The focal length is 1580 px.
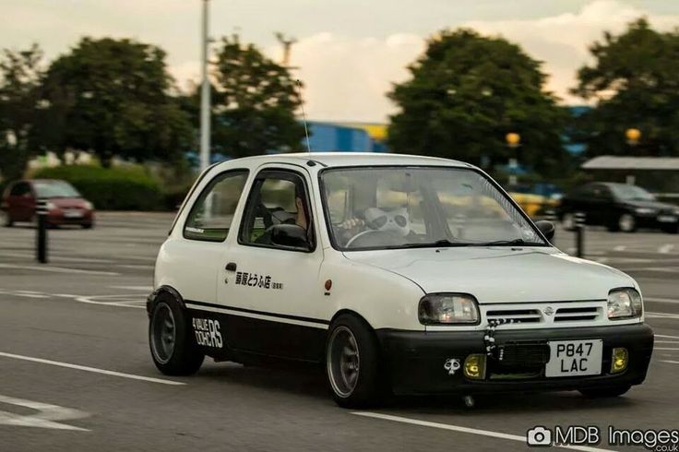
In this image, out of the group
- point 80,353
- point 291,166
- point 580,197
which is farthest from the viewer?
point 580,197

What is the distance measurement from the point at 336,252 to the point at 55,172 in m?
63.1

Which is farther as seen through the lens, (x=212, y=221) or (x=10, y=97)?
(x=10, y=97)

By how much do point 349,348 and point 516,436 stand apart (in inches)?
56.1

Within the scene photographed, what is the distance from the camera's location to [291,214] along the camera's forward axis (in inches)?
395

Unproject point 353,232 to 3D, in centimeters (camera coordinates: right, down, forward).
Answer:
(9, 4, 941)

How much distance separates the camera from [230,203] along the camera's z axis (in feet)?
34.8

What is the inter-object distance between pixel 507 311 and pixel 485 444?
109 cm

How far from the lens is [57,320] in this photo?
15.4m

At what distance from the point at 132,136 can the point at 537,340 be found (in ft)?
236

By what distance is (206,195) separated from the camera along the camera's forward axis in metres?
11.0

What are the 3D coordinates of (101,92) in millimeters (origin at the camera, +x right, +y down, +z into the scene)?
(-11980, -6697, 79125)

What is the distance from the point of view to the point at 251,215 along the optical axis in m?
10.2

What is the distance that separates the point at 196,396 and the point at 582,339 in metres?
2.48

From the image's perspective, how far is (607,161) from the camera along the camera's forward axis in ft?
200

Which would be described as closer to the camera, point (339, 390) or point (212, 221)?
point (339, 390)

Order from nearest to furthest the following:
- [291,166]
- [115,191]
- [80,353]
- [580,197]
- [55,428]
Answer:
[55,428]
[291,166]
[80,353]
[580,197]
[115,191]

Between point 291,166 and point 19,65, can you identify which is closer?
point 291,166

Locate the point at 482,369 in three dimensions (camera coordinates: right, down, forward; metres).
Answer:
(0.77, 0.77, 8.45)

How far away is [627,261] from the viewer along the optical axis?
29.5 metres

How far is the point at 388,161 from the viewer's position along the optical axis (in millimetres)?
9930

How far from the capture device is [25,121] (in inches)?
3034

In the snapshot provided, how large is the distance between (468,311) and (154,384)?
8.91ft
